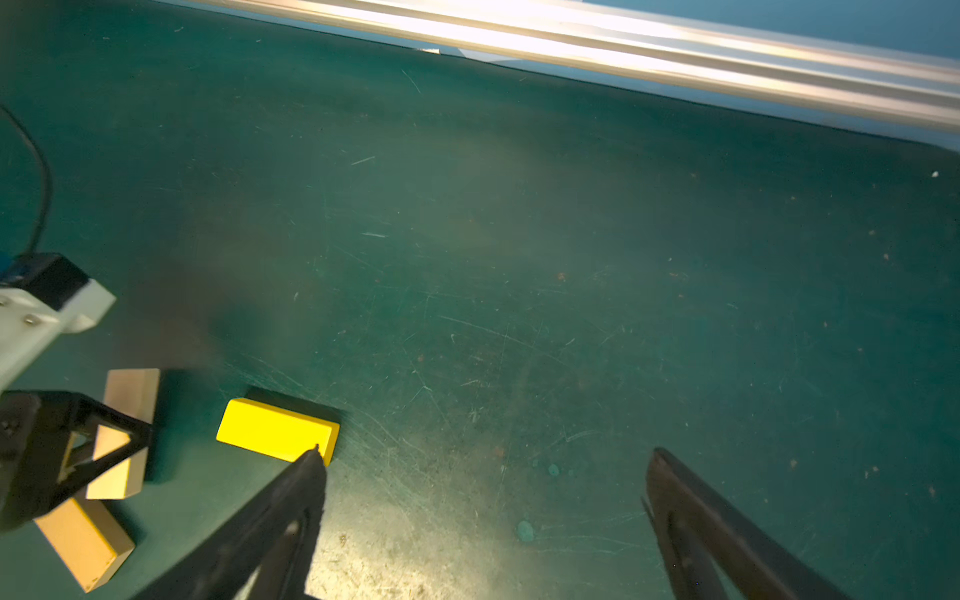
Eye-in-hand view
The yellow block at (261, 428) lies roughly 253 mm from the fingertips.
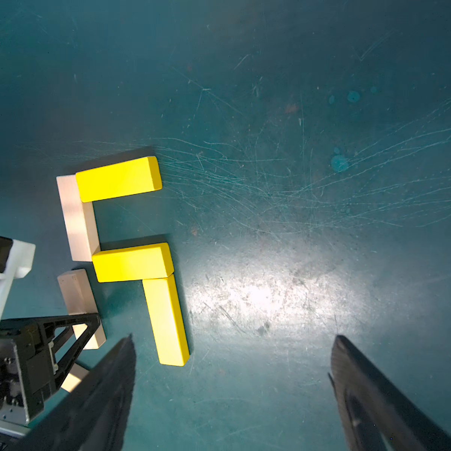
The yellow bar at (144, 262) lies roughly 175 mm from the fingertips.
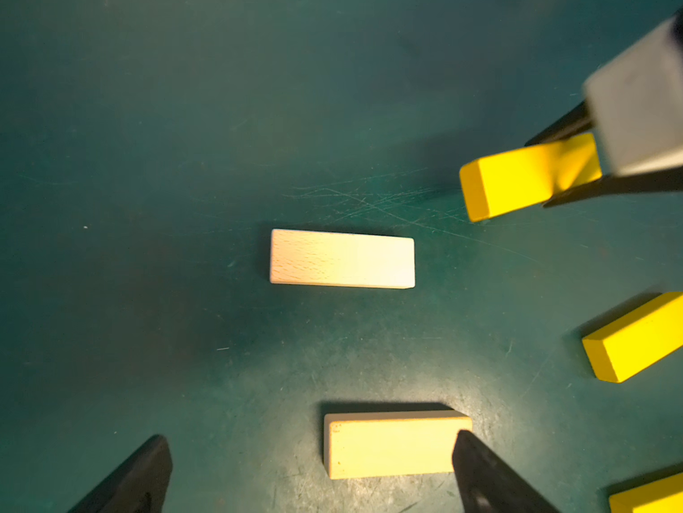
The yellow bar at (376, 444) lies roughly 95 mm from the fingertips.
